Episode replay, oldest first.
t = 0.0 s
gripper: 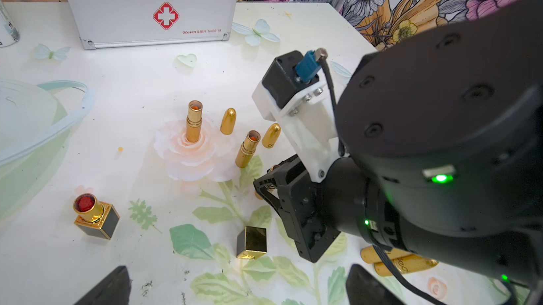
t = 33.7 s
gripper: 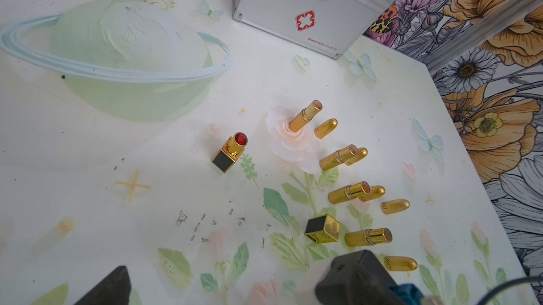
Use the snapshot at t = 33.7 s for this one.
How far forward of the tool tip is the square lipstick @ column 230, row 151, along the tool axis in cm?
Moving straight along its axis, the tool tip reaches the level of the square lipstick @ column 230, row 151 after 16.5 cm.
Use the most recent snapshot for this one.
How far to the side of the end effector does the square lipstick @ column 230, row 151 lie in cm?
The lateral move that lines the hand up with the square lipstick @ column 230, row 151 is 1.2 cm to the left.
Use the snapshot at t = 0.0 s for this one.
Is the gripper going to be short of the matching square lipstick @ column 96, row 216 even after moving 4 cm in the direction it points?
yes
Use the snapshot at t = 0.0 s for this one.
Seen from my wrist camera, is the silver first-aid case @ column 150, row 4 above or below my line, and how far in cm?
In the eye-in-hand camera, the up/down gap between the gripper's aim and the silver first-aid case @ column 150, row 4 is 12.5 cm up.
